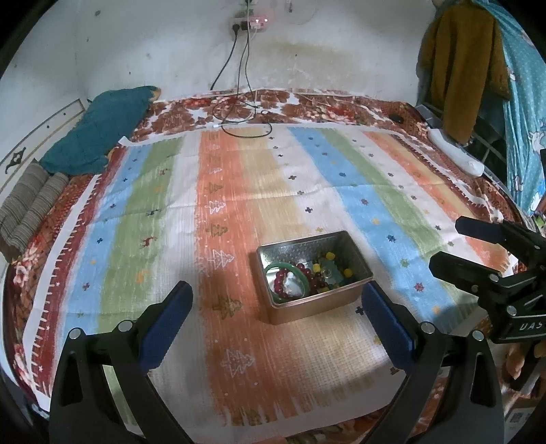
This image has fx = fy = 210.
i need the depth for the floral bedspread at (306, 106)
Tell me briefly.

The depth of the floral bedspread at (306, 106) is 88.7 cm.

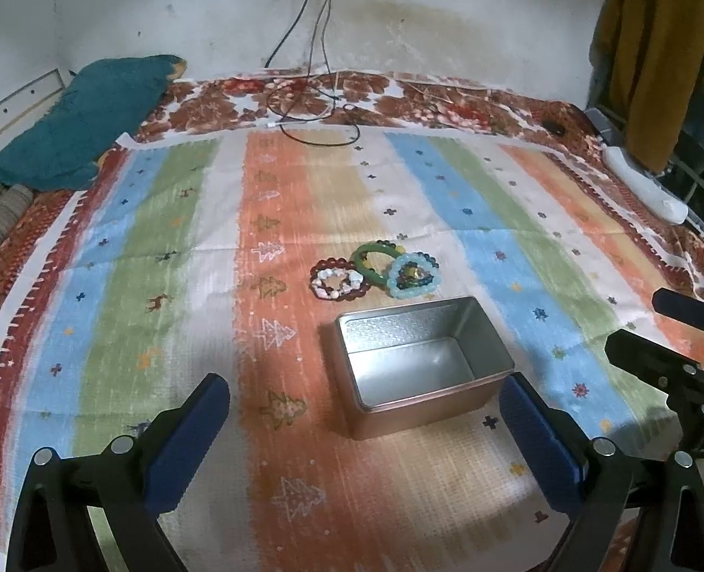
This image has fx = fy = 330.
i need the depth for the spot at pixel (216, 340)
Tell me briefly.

The depth of the spot at pixel (216, 340) is 31.9 cm.

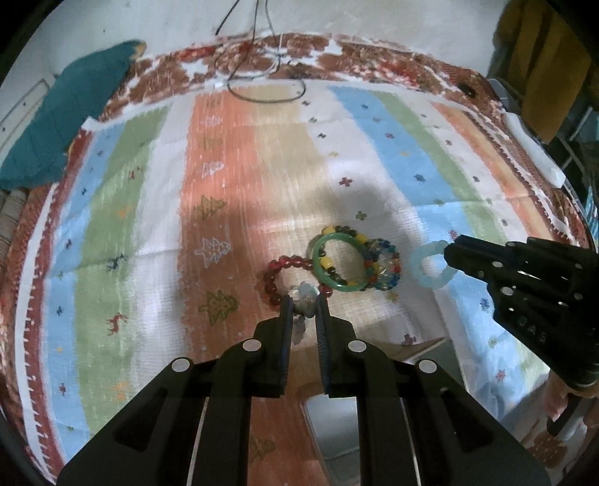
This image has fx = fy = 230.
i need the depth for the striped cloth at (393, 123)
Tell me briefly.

The depth of the striped cloth at (393, 123) is 42.3 cm.

